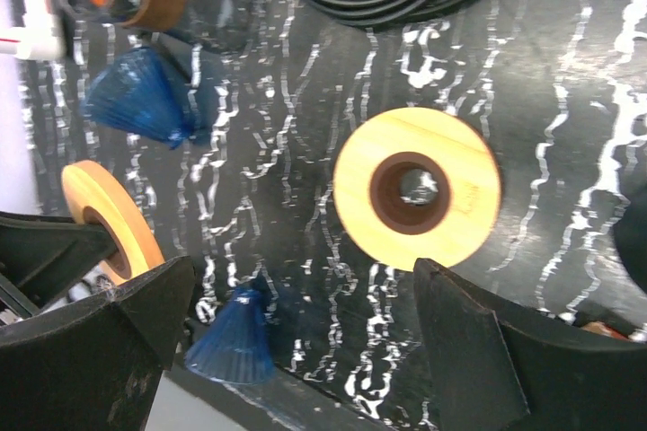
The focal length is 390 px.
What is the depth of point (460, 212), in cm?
26.5
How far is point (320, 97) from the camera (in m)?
0.324
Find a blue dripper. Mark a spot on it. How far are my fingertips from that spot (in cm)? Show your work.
Where the fingertips would meet: at (299, 265), depth ≈ 14.9 cm
Blue dripper: at (130, 102), depth ≈ 38.6 cm
Forward = object depth − fingertip depth = 38.6 − 14.9 = 23.7 cm
Right of the fingertips ≈ -18.1 cm
Down from the fingertips ≈ -13.4 cm
Distance = √(forward² + right² + down²) = √(23.7² + (-18.1)² + (-13.4)²) = 32.7 cm
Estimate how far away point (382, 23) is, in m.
0.272
